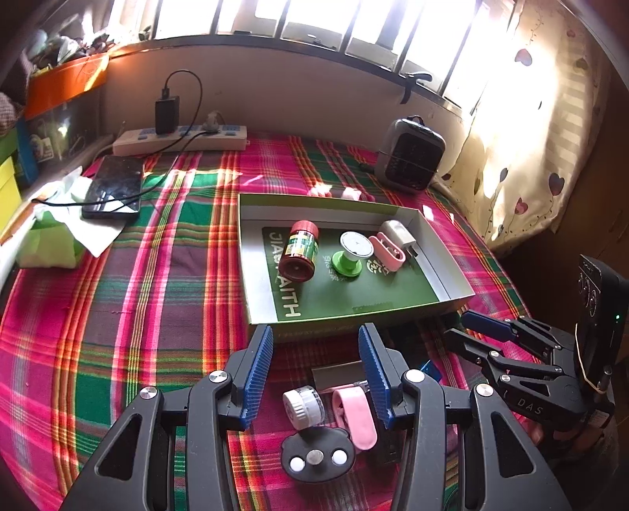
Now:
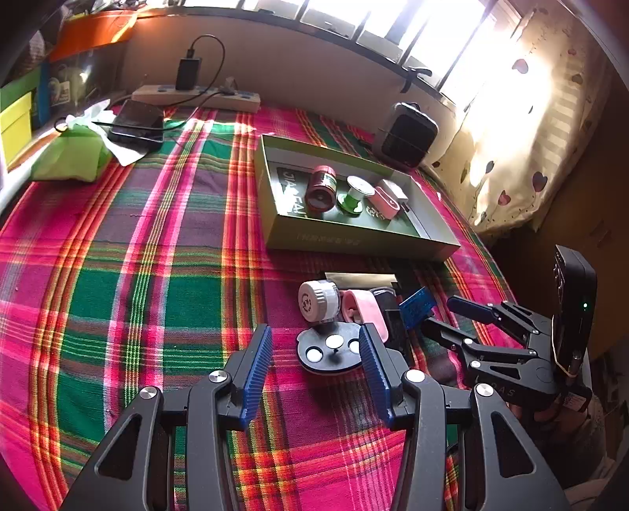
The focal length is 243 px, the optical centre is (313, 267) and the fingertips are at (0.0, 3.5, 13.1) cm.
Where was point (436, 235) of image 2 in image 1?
[449, 280]
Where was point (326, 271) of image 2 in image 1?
[314, 366]
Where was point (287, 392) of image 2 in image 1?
[274, 491]
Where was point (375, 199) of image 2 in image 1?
[376, 252]
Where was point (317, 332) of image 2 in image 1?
[302, 438]
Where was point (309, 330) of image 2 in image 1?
[295, 435]
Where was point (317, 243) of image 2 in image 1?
[303, 336]
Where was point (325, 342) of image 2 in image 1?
[307, 455]
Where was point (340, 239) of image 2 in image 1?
[329, 328]
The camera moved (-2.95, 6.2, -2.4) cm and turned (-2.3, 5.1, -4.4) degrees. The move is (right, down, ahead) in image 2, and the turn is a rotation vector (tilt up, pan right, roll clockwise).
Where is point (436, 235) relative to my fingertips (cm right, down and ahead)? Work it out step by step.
Match in image 1: (449, 280)
Lens distortion: too large to triangulate
Depth by eye ≈ 30.5 cm
Right of the camera ≈ 17.2 cm
Down from the camera ≈ -4.5 cm
From the fingertips = (right, down, depth) - fingertips = (17.2, -4.5, 30.5) - (0.0, 3.5, 13.1) = (17.2, -8.0, 17.4) cm
Would the fingertips close on that exact spot? no
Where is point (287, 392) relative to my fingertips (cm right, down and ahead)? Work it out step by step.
Match in image 1: (274, 491)
Lens distortion: too large to triangulate
Depth by eye ≈ 13.0 cm
Right of the camera ≈ -1.6 cm
Down from the camera ≈ 7.5 cm
From the fingertips = (right, down, depth) - fingertips = (-1.6, 7.5, 13.0) - (0.0, 3.5, 13.1) = (-1.6, 4.0, -0.1) cm
Would the fingertips close on that exact spot? no
